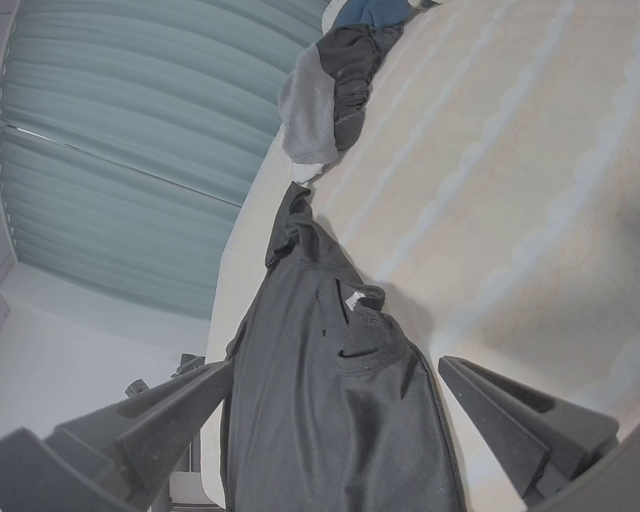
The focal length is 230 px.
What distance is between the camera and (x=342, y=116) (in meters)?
0.285

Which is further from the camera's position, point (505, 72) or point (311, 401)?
point (311, 401)

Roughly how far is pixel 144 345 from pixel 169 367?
371mm

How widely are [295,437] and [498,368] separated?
0.218 m

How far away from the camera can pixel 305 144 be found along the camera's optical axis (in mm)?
301

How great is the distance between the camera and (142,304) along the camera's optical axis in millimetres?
2212

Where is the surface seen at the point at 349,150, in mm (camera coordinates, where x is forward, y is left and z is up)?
(308, -42, 154)

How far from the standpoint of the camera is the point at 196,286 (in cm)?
218.3

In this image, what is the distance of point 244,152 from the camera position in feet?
4.730

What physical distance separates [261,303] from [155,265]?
6.826 ft

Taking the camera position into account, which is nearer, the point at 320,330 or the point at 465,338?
the point at 465,338

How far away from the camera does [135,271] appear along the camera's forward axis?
1893mm

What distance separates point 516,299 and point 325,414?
0.183 m

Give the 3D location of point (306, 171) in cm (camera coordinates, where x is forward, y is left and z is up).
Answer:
(35.3, 2.3, 13.6)

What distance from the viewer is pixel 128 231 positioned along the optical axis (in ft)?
5.264

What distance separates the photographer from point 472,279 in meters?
0.119

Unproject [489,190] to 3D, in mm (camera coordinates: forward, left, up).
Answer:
(120, -109, 42)

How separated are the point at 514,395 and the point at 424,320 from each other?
96 millimetres

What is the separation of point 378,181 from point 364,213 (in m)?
0.037

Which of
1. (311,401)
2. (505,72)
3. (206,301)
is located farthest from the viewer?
(206,301)

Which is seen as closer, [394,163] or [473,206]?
[473,206]

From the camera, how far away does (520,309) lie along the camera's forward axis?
3.52 inches

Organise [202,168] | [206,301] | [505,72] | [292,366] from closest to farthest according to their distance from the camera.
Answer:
[505,72] < [292,366] < [202,168] < [206,301]
